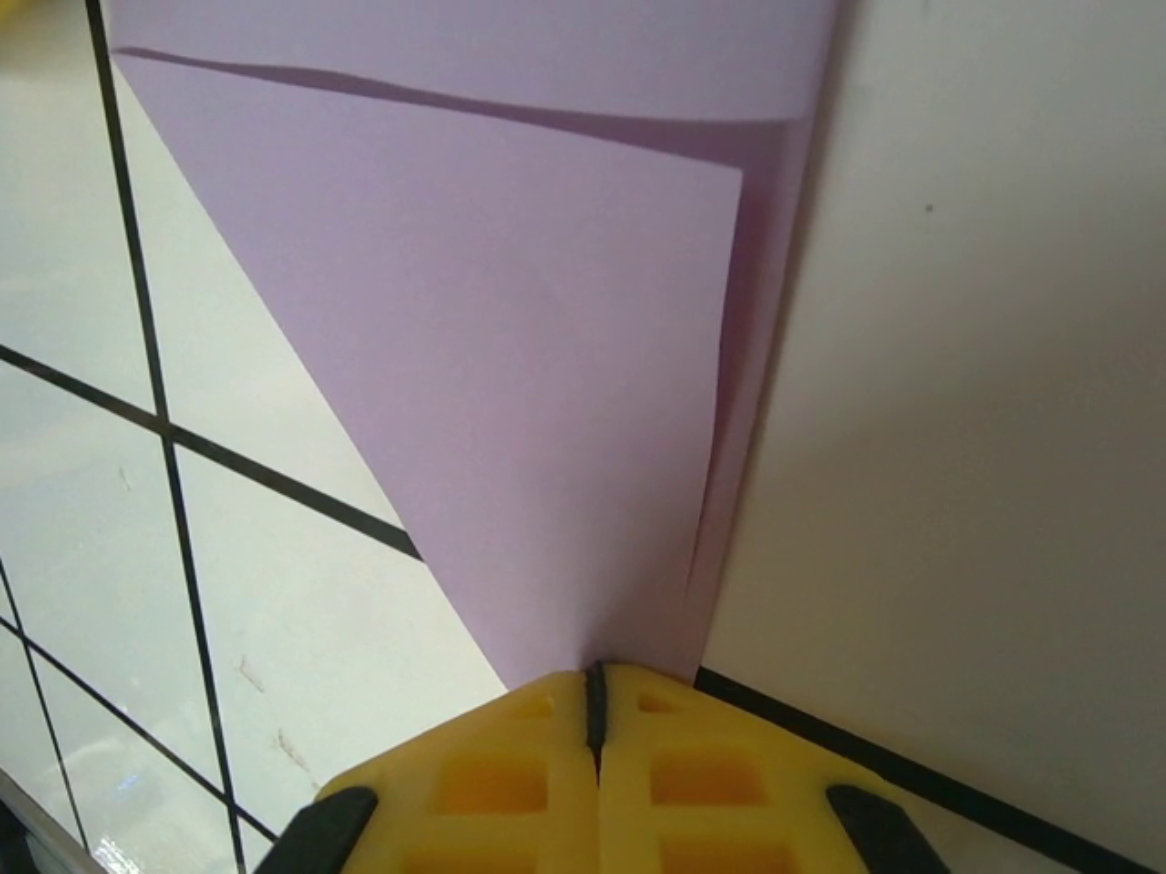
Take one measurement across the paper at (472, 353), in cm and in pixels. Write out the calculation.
Real span ≈ 7.3 cm
Endpoints: (472, 53), (472, 632)
Span in pixels = 632 - 53 = 579 px
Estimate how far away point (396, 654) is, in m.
0.116
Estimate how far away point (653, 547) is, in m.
0.082
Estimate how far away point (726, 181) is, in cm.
6.4
